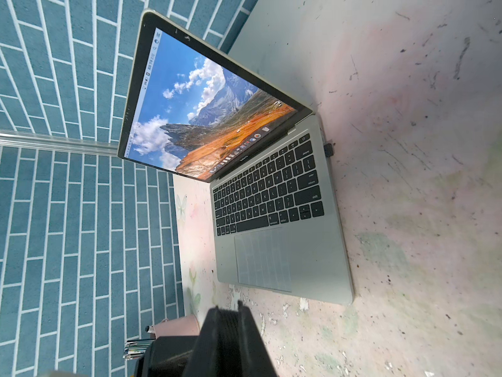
**Report the laptop @ (216, 127)'s offset above or below the gripper's aim line in the gripper's frame. Roughly is fine. Use a full sentence.**
To bring the jaws onto the laptop @ (216, 127) vertically in the wrist view, the gripper should travel 3 cm up.

**Along the gripper's pointing direction, would the laptop @ (216, 127) lie beyond a 10 cm advance? Yes or no?**
Yes

